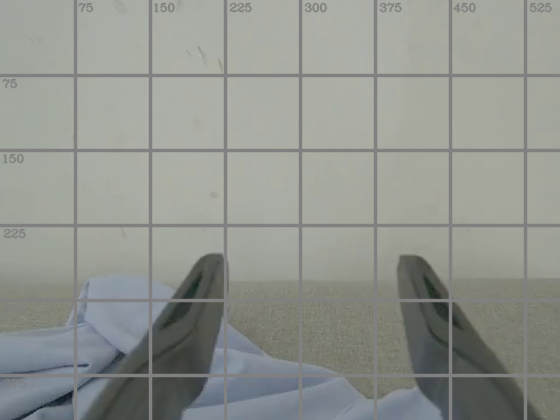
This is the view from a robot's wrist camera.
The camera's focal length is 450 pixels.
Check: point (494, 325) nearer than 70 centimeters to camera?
yep

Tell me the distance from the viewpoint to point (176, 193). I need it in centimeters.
roughly 56.2 centimeters

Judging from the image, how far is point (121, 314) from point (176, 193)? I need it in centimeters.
roughly 25.8 centimeters

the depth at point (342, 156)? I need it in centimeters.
roughly 52.2 centimeters

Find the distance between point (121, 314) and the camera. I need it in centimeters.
roughly 32.2 centimeters

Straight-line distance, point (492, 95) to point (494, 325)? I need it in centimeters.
roughly 25.6 centimeters

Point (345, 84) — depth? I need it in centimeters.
roughly 48.6 centimeters

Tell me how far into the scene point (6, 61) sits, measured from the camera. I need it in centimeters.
roughly 51.1 centimeters

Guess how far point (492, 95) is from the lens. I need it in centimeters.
roughly 47.6 centimeters

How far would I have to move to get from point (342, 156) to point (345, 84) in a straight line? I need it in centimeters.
roughly 8.3 centimeters

